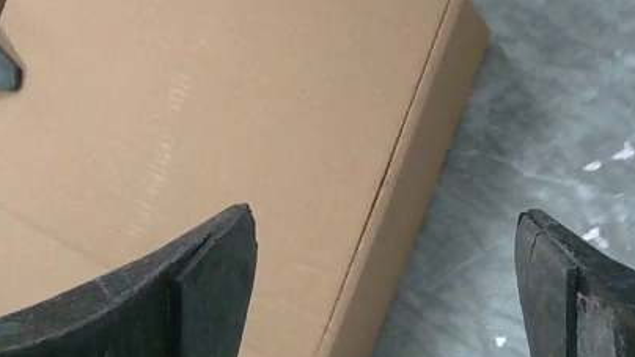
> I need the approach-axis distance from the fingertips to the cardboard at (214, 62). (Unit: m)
0.137
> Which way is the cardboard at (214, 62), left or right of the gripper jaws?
left
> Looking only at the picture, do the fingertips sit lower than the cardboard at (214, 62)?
yes
